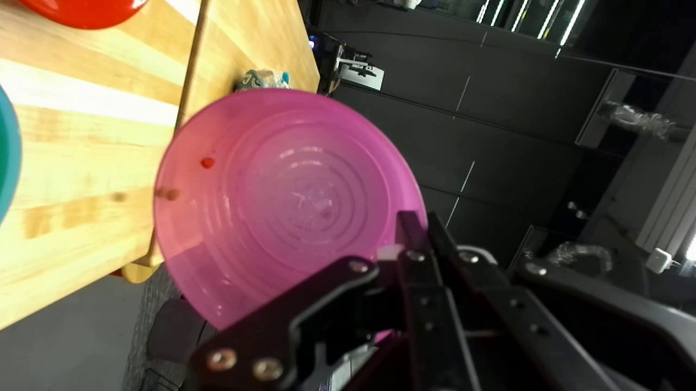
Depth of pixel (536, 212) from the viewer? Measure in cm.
562.7
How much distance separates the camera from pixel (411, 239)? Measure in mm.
141
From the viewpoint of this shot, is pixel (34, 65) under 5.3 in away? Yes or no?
no
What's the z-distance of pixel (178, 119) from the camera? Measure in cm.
52.7
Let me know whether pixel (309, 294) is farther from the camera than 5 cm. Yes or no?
yes
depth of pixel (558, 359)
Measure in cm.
7.6
